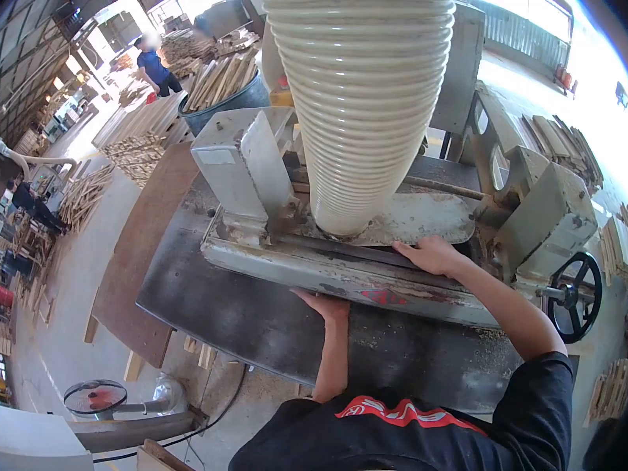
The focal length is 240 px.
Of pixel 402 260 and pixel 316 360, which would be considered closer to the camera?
pixel 402 260

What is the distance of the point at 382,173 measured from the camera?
225 mm

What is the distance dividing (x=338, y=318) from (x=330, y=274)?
12.5cm

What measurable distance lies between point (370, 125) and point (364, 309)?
553mm

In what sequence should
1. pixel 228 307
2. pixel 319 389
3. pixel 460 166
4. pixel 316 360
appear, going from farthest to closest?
pixel 460 166, pixel 228 307, pixel 316 360, pixel 319 389

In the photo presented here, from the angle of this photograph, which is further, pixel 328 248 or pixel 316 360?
pixel 316 360

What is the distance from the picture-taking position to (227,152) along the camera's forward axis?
33.5 centimetres

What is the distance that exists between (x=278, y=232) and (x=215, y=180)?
184 mm

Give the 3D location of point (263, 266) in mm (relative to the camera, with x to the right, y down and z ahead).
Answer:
(-116, 71, 543)

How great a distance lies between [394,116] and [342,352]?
48.2 cm

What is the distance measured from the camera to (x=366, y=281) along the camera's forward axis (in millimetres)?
466

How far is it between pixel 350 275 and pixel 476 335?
0.43 metres

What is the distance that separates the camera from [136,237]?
38.34 inches

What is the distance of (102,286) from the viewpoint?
876 millimetres

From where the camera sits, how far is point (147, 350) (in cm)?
71.7

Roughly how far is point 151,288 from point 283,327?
0.53 metres

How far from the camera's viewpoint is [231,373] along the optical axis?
1289 millimetres

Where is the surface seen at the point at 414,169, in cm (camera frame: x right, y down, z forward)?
(36.6, -23.8, 79.6)

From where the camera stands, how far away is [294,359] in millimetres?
568

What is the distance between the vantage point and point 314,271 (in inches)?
19.44

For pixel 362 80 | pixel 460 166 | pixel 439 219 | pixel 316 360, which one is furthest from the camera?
pixel 460 166

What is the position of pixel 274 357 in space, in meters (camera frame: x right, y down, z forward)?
(-0.099, 0.321, 0.575)

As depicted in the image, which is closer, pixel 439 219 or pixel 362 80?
pixel 362 80
